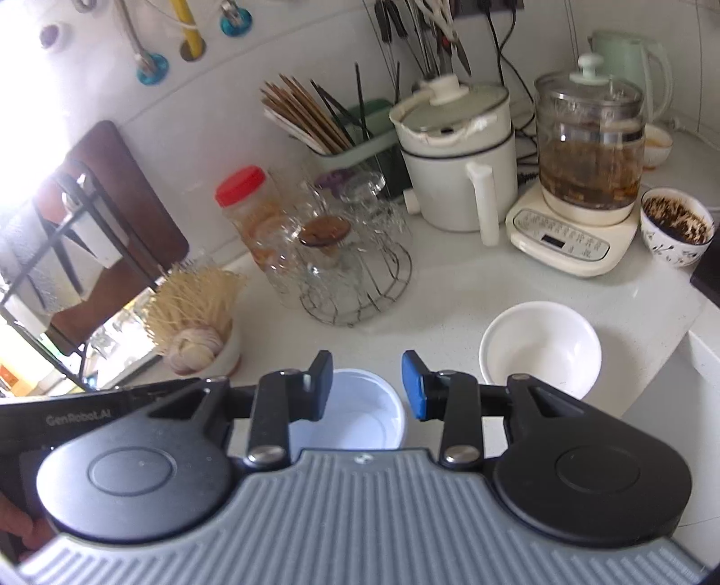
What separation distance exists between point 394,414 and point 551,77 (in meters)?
0.444

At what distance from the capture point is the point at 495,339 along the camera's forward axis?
31.0cm

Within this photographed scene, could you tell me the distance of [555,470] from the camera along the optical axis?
46 millimetres

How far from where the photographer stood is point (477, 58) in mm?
593

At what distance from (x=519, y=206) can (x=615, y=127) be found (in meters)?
0.192

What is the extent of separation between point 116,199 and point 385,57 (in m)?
0.545

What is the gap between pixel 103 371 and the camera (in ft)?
1.701

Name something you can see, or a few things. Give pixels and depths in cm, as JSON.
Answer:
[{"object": "single bowl", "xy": [540, 349], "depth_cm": 32.1}]

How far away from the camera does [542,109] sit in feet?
1.103

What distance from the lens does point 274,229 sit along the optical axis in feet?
1.313

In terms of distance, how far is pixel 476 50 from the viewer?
579 mm

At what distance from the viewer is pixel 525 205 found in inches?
17.20

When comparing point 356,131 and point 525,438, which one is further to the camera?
point 356,131

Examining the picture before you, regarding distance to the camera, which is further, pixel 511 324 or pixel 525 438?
pixel 511 324

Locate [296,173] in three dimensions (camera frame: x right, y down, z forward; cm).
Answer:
(-11.8, -17.5, 54.5)

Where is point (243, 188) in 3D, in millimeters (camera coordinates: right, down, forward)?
(-193, -138, 490)

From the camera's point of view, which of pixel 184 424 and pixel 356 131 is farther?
pixel 356 131

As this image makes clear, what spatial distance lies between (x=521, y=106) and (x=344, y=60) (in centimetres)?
47.0
